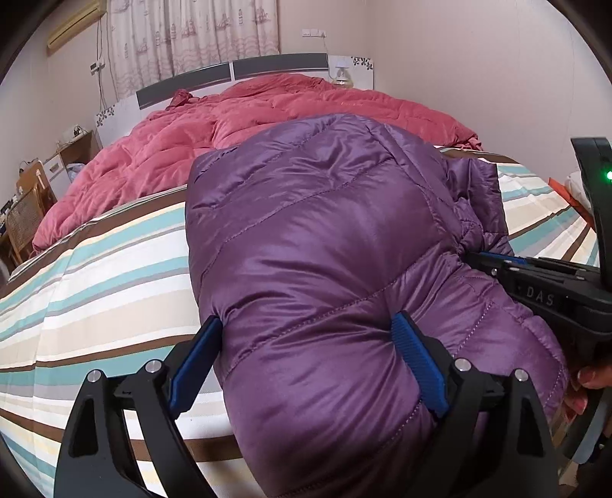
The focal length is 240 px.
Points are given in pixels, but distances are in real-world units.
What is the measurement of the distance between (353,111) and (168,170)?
0.781 meters

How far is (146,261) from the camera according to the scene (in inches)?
9.45

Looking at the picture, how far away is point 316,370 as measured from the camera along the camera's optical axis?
91mm

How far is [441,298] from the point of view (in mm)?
132

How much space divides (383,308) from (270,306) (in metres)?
0.063

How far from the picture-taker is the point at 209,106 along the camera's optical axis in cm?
129.5

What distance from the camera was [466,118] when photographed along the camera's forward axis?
1184 mm

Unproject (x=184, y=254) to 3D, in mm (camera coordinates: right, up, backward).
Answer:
(-139, 4, -245)

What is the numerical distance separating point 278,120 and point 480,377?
2.800 ft

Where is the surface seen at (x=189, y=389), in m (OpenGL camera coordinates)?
(-0.046, -0.051, -0.074)

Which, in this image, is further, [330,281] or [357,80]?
[357,80]

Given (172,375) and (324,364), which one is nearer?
(172,375)

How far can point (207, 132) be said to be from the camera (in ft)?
2.289

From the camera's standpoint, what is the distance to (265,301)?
0.112m

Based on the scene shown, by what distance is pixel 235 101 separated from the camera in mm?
1285

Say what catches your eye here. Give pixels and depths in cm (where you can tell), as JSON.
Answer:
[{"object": "chair", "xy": [27, 207]}, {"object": "red quilt", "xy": [268, 115], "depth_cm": 74.8}]

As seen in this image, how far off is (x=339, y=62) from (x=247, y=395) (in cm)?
273.8

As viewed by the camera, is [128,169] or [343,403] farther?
[128,169]
